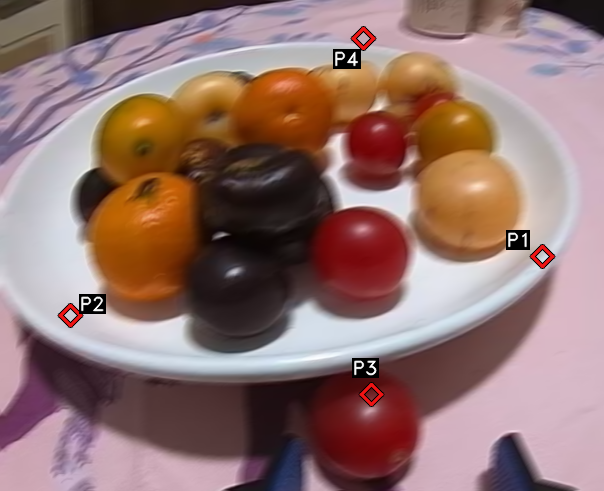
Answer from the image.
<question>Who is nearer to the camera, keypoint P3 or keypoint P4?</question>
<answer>Keypoint P3 is nearer the lens.</answer>
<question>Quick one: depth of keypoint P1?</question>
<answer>Maybe 5.0 in.</answer>
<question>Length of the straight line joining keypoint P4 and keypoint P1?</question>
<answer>Close to 13.9 in.</answer>
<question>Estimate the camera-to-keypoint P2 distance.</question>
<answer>Looks like 5.7 in.</answer>
